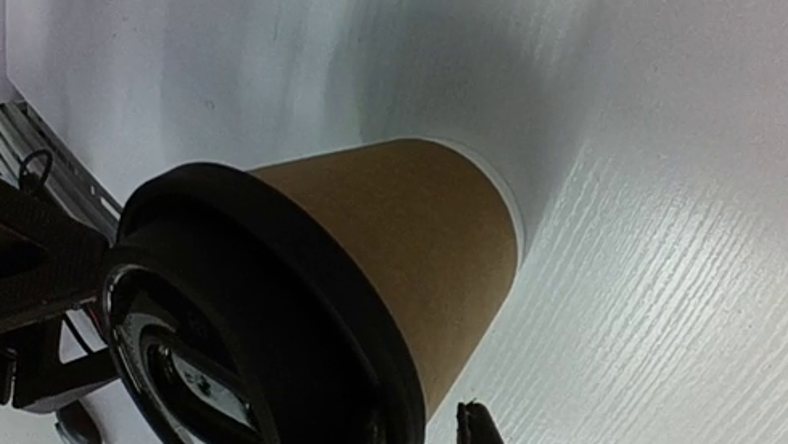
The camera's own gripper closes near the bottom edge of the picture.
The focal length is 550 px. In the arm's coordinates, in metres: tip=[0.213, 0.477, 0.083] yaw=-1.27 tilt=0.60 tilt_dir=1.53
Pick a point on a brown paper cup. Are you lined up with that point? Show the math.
Brown paper cup: pixel (414, 213)
Going straight down, the gripper lands at: (422, 432)
Gap right in the picture ≈ -0.018 m
Gap up in the picture ≈ 0.032 m
Picture right, in the arm's axes = (cos(yaw), sin(yaw)) = (cos(-1.27), sin(-1.27)) = (0.296, -0.955)
Picture up, in the arm's axes = (-sin(yaw), cos(yaw)) = (0.955, 0.296)
Move = gap right * picture right + gap up * picture up = -0.018 * (0.296, -0.955) + 0.032 * (0.955, 0.296) = (0.025, 0.027) m
Target = tip + move = (0.213, 0.477) + (0.025, 0.027) = (0.238, 0.504) m
Length of the move = sqrt(0.025^2 + 0.027^2) = 0.037 m
Lined up (within 0.02 m)? 0.037 >= 0.02, so no
